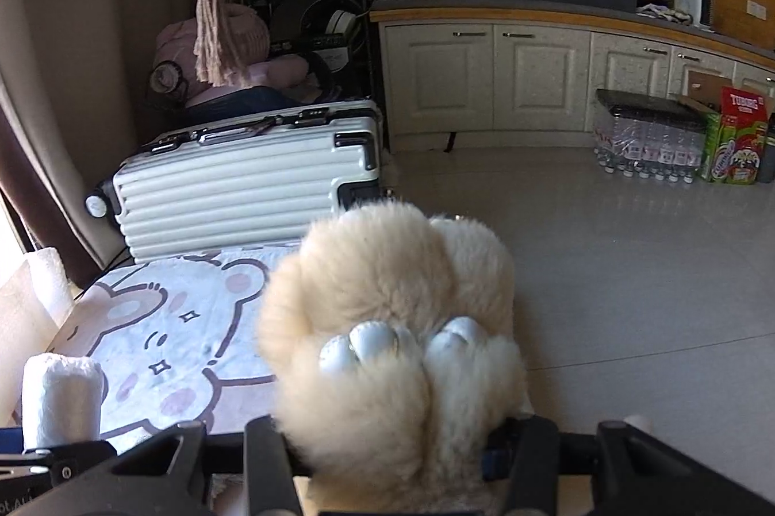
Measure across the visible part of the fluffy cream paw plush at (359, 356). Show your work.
True size ≈ 7.1 cm
Edge pixels: (262, 356), (520, 358)
Size in pixels = √((520 - 262)² + (358 - 356)²) = 258 px
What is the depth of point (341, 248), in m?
0.111
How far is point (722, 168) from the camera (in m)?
1.186
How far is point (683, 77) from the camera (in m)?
1.220
